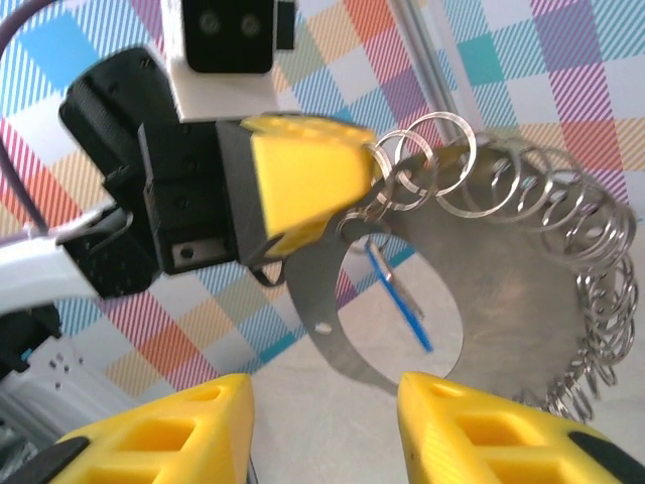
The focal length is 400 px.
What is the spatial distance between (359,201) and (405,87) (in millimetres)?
803

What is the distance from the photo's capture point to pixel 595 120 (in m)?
0.610

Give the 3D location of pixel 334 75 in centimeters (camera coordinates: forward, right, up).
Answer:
(78.1, 3.2, 33.3)

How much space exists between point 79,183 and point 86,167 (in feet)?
0.094

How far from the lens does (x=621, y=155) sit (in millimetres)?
606

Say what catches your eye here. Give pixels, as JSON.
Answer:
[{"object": "blue tag", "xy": [400, 300]}]

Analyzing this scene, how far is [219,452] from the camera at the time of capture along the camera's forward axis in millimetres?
67

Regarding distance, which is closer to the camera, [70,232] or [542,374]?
[542,374]

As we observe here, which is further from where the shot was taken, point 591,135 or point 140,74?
point 591,135

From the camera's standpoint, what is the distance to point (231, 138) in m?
0.144

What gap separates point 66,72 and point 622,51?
81.7 centimetres

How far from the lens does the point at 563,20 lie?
565 millimetres

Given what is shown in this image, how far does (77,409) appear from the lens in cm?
42.9

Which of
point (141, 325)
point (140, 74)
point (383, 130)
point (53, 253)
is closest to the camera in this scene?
point (140, 74)

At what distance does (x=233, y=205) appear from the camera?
0.153m

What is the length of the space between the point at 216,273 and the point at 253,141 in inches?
26.80

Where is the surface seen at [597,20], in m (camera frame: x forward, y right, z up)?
(0.530, 0.376, 0.300)

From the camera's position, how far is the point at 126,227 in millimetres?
260
